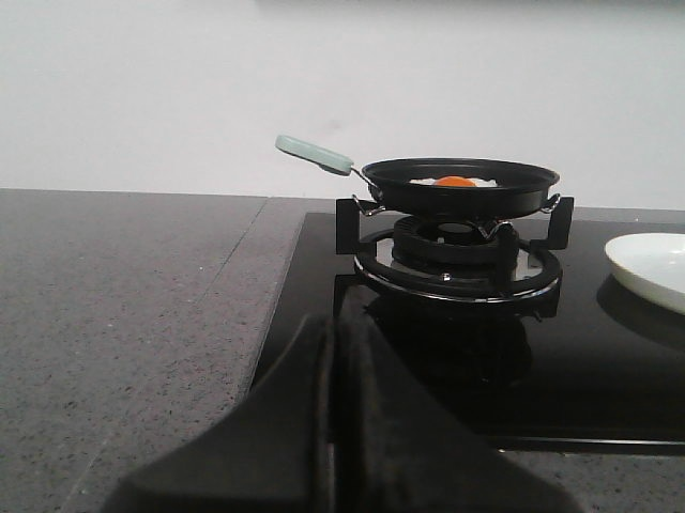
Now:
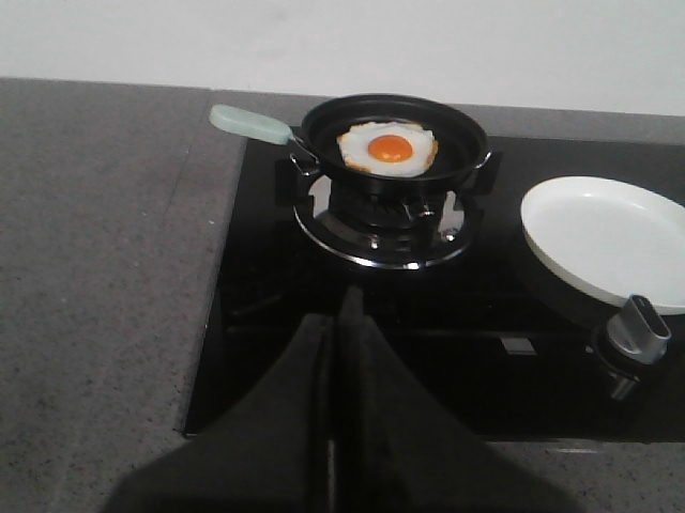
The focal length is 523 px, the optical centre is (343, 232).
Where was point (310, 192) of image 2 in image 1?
[371, 246]
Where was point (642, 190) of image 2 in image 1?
out of view
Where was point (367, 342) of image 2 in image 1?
on the gripper
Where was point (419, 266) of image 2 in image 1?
[499, 300]
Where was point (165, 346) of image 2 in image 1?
[217, 361]
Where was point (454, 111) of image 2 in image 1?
[515, 164]
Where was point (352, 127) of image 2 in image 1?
[412, 181]
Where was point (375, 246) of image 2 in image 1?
[446, 279]
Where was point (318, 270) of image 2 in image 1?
[385, 305]
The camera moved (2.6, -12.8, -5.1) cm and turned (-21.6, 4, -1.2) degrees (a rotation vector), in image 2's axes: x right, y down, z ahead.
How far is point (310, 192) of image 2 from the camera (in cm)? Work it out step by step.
Same point in image 1: (371, 246)
Lens distortion: small
Without the rotation = (371, 246) rotated by (21.6, -4, 1.2) degrees = (336, 41)
Disparity in y = 41 − 192 = -151 px
Pixels from centre = 41 − 232 = -191 px
Depth = (focal length × move down − pixels from centre × move ahead) / disparity = (523 × (-12.8) − (-191) × (-5.1)) / (-151) = (-6694.4 − 974.1) / (-151) = -7668.5 / (-151) = 50.8 cm
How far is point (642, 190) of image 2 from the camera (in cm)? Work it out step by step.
Same point in image 1: out of view, so can't triangulate
Depth ≈ 53.8 cm
